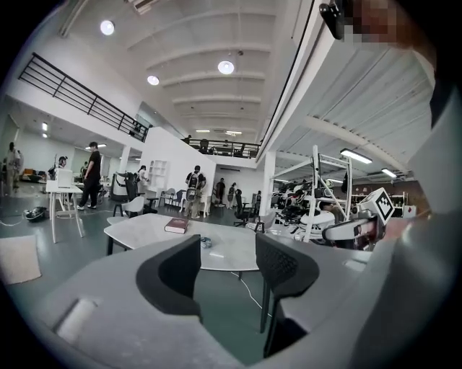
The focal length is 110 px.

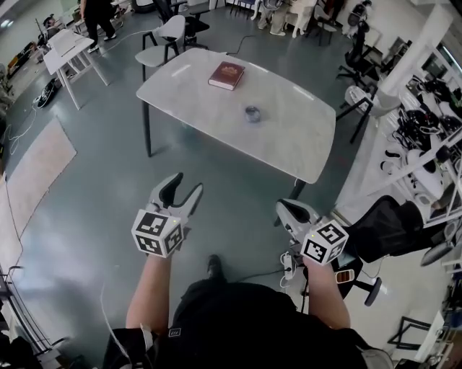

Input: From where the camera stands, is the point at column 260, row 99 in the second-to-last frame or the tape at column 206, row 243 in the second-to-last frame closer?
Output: the tape at column 206, row 243 in the second-to-last frame
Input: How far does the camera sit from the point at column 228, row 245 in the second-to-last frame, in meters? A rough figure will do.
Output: approx. 0.7 meters
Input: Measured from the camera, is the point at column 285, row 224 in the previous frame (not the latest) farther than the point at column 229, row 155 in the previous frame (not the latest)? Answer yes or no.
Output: no
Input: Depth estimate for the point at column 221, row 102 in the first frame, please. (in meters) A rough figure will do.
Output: approx. 5.9 meters
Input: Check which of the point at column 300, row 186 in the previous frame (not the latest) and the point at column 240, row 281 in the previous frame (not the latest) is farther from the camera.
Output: the point at column 300, row 186 in the previous frame (not the latest)
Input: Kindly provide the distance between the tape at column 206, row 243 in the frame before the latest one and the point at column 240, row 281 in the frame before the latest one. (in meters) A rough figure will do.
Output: approx. 1.0 meters
